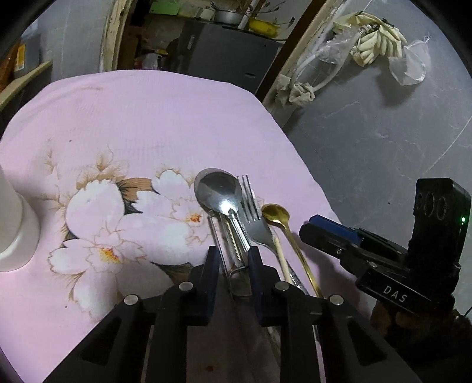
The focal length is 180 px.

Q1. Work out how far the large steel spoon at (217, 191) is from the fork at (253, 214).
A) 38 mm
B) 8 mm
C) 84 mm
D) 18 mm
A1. A) 38 mm

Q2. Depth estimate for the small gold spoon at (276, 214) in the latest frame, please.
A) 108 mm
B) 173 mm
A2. B) 173 mm

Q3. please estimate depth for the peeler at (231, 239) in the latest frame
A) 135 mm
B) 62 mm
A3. A) 135 mm

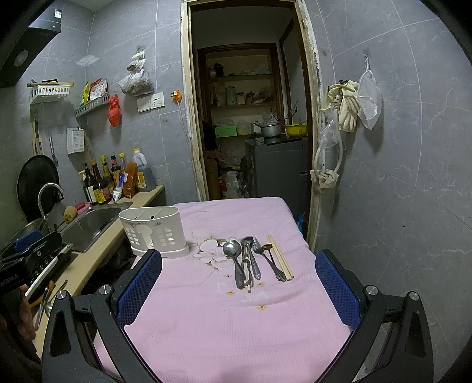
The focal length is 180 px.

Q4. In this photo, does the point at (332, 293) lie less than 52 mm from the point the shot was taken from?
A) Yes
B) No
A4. B) No

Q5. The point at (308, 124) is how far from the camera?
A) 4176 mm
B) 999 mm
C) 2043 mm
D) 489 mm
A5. B) 999 mm

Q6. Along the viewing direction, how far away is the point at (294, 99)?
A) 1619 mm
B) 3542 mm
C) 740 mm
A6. A) 1619 mm

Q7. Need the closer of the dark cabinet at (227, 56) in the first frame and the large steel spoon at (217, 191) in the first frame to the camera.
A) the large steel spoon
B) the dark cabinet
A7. A) the large steel spoon

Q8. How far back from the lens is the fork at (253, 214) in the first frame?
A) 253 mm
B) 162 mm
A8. B) 162 mm

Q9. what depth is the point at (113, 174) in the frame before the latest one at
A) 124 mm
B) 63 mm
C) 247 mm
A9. A) 124 mm

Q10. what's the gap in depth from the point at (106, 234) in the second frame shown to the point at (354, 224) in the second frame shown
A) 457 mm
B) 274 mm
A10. B) 274 mm

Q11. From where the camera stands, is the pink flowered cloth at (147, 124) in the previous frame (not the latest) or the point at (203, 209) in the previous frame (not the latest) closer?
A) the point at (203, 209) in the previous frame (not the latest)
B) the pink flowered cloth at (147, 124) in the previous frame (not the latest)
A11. A) the point at (203, 209) in the previous frame (not the latest)

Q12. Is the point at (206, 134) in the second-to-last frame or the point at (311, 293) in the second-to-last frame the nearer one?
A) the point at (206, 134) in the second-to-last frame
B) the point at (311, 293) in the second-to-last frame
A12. B) the point at (311, 293) in the second-to-last frame

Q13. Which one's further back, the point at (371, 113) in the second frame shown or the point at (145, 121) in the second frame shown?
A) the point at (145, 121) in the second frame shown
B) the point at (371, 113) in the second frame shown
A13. A) the point at (145, 121) in the second frame shown

